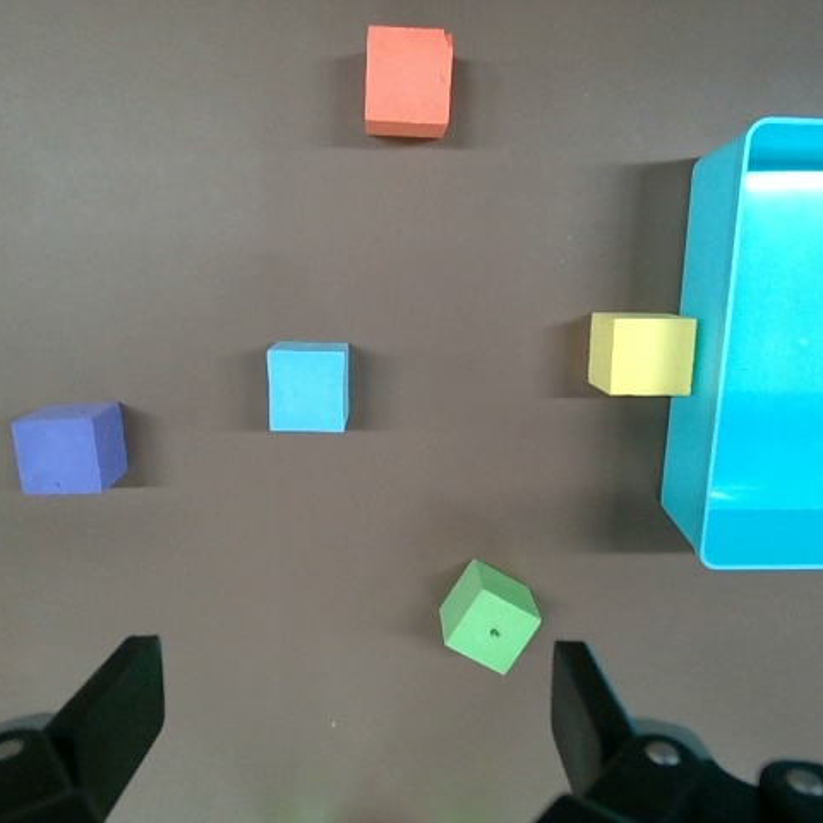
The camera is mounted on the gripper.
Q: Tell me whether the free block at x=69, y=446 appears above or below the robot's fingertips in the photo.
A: Above.
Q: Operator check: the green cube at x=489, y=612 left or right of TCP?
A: right
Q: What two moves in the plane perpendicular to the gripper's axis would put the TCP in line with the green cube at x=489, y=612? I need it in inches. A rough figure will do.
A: right 3; down 6
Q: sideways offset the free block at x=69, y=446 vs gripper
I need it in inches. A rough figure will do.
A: left 10
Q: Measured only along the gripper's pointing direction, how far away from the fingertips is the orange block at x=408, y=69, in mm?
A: 326
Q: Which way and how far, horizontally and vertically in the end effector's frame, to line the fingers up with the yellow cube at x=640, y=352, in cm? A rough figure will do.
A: right 19; up 7
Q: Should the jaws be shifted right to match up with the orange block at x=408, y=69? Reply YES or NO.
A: YES.
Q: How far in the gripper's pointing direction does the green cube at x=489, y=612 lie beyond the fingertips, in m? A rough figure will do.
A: 0.37
